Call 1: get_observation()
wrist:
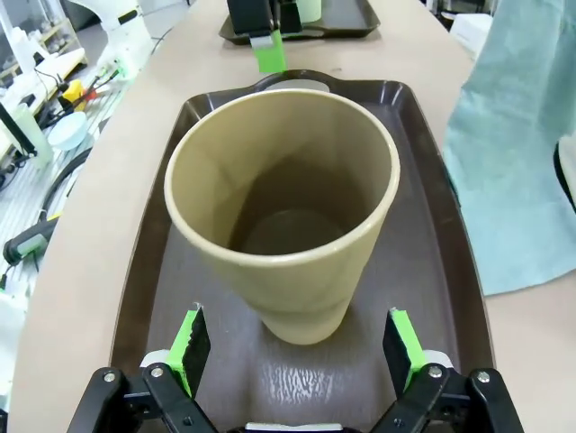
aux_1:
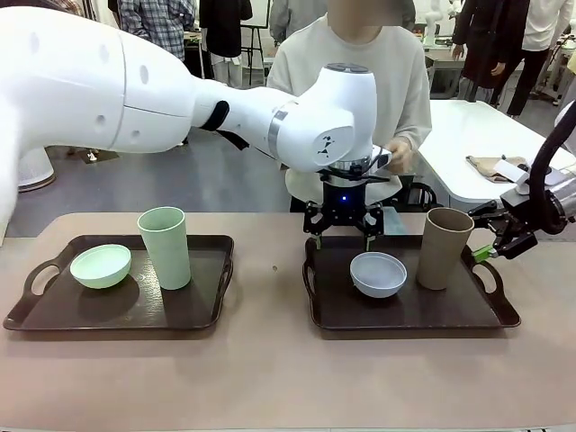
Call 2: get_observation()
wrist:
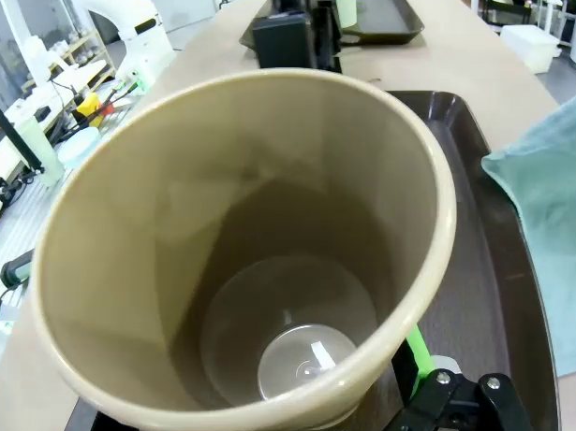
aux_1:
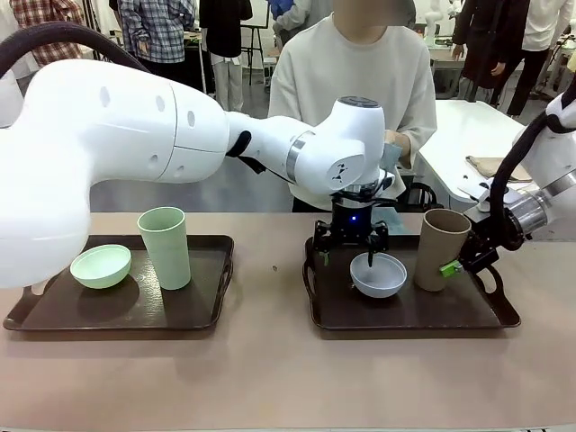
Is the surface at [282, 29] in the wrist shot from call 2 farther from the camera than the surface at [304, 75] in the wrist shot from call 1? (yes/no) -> no
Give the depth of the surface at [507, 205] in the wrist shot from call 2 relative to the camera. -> 20.4 centimeters
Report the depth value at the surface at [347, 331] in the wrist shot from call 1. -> 23.2 centimeters
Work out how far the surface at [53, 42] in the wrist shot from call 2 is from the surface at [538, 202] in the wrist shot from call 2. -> 391.1 centimeters
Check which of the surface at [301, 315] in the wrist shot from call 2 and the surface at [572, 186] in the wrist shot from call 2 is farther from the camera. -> the surface at [572, 186] in the wrist shot from call 2
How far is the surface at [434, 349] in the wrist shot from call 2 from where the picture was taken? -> 17.6 centimeters
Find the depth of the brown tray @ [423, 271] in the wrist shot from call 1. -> 25.3 centimeters
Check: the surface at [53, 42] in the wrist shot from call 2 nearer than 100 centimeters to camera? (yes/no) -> no
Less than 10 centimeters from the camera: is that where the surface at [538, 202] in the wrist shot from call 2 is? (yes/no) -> no
